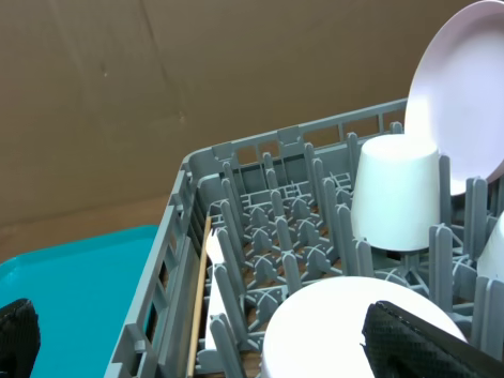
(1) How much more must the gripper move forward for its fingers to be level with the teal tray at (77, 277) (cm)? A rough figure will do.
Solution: 32 cm
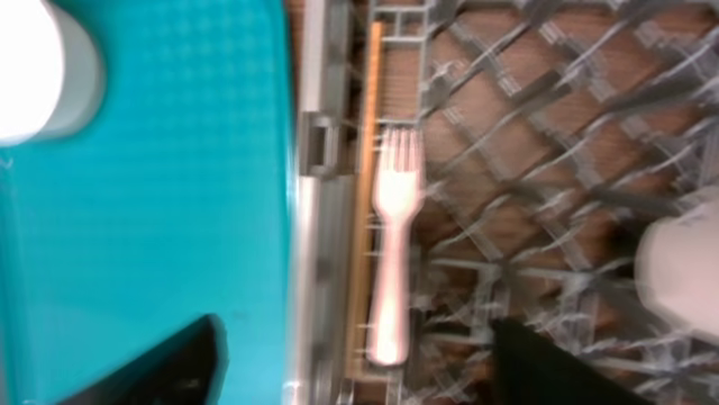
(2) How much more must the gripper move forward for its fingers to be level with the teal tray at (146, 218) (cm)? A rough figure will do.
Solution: 20 cm
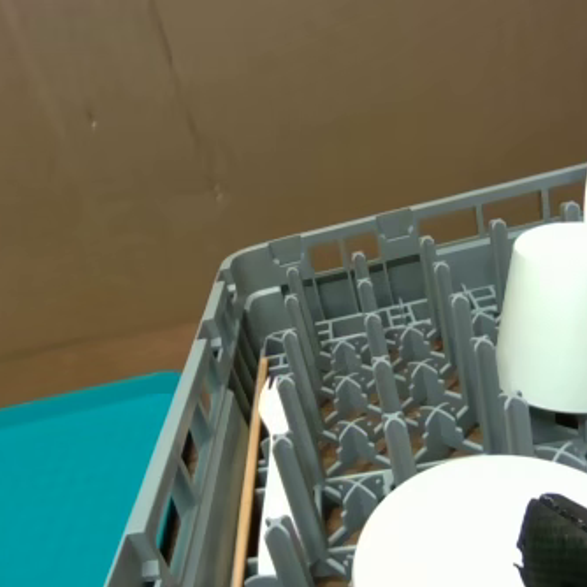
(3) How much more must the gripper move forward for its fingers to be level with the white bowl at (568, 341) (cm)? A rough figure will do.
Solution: 18 cm
